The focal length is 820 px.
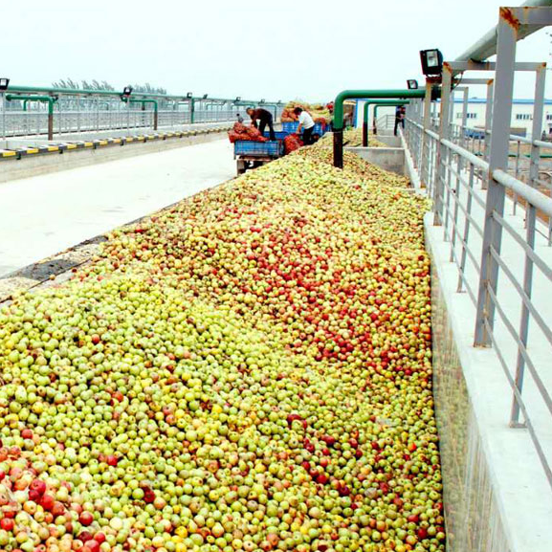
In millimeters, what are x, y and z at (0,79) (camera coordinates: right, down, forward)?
(-6171, -4398, 18579)

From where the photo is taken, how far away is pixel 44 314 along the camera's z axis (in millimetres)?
5306

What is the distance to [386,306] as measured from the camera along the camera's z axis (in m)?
7.14

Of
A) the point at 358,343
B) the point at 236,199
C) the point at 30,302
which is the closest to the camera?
the point at 30,302

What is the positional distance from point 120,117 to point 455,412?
2752 cm

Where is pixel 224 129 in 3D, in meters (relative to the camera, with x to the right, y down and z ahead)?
(-2.75, -7.82, 43.84)

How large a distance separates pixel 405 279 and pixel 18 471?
4654 millimetres

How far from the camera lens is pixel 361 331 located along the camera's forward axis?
6.69 metres

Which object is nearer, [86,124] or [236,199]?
[236,199]

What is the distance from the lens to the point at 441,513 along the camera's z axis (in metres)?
4.70

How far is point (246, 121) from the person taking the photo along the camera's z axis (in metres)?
48.1

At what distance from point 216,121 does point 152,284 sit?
1730 inches

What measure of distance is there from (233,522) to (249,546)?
0.16 meters

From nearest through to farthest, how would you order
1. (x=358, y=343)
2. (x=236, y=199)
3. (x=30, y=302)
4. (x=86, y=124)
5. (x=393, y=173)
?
(x=30, y=302)
(x=358, y=343)
(x=236, y=199)
(x=393, y=173)
(x=86, y=124)

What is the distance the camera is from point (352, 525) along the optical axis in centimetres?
446

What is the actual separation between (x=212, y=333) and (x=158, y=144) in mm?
24286

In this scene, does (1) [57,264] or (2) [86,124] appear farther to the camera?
(2) [86,124]

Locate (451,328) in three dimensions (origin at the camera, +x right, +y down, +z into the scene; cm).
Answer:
(104, 31, 483)

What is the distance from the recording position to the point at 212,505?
4.21 m

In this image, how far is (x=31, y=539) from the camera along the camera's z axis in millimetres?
3471

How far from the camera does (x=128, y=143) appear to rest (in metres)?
26.6

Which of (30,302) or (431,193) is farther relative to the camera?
(431,193)

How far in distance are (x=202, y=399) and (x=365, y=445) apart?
3.53ft
